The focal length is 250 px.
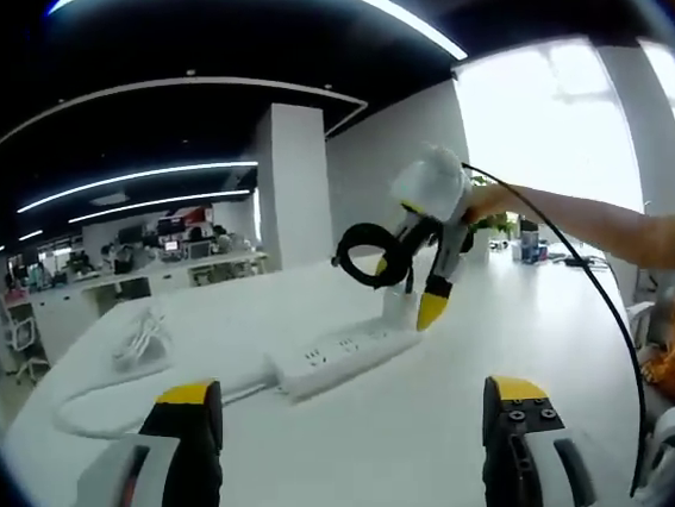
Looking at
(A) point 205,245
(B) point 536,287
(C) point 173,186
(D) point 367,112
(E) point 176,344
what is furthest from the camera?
(C) point 173,186

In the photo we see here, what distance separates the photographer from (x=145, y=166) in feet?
11.564

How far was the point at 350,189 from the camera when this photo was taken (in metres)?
3.648

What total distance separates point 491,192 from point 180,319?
0.641m

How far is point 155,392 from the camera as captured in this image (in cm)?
21.4

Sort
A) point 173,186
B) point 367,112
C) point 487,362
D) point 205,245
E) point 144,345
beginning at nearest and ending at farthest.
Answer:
point 487,362
point 144,345
point 367,112
point 205,245
point 173,186

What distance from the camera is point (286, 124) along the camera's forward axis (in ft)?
9.603

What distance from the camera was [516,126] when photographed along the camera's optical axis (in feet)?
5.539

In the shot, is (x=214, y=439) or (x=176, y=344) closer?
(x=214, y=439)

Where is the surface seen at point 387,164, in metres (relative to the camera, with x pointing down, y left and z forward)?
(-1.130, -0.625, 3.023)

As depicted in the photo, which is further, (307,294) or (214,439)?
(307,294)

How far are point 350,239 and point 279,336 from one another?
0.205 metres

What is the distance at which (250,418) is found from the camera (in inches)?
7.51

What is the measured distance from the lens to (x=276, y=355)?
0.262 meters

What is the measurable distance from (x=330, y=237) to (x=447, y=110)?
2174mm

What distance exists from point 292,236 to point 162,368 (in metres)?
2.857

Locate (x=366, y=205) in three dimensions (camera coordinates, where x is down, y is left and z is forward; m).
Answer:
(-0.671, -0.394, 3.450)

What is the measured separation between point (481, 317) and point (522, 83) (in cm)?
252.3

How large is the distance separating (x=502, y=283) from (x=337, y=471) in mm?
586

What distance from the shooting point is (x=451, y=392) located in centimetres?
20.1

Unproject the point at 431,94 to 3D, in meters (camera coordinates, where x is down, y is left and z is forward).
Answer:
(-1.811, -1.035, 2.292)

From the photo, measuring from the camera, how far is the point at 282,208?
9.863ft
